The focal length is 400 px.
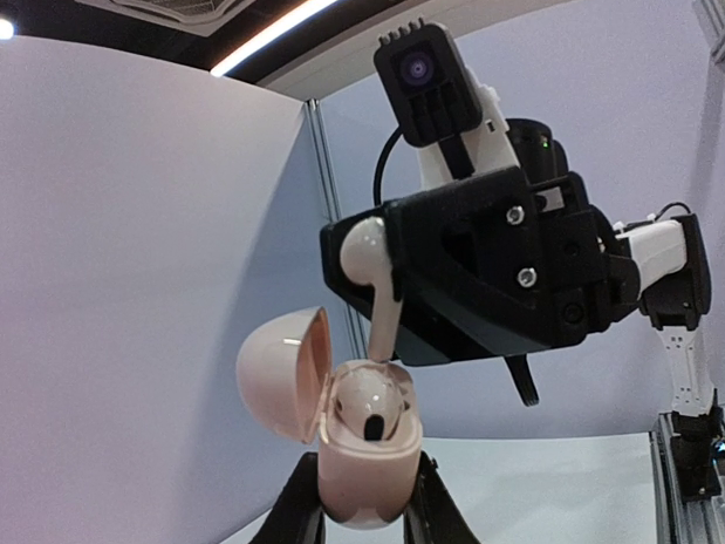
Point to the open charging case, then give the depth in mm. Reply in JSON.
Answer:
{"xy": [368, 439], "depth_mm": 67}

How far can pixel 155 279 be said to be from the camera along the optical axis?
622 mm

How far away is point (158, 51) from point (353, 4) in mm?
1375

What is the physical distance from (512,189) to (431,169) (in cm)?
5.9

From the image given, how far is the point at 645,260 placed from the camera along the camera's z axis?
11.59 inches

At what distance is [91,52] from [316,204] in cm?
66.5

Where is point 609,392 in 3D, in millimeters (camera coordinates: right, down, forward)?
(542, 266, 736)

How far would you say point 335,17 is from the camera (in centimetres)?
233.2

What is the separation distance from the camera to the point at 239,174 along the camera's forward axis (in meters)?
0.818

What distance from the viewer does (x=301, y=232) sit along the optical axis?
96.9cm

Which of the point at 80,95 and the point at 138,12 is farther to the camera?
the point at 138,12

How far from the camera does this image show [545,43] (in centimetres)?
70.4

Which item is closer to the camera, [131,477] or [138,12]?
[131,477]

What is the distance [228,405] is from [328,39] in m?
2.719

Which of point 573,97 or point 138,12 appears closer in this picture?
point 573,97

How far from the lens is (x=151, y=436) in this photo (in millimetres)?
560

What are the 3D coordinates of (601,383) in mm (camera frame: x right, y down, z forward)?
(523, 248, 746)

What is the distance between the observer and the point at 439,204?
94 mm
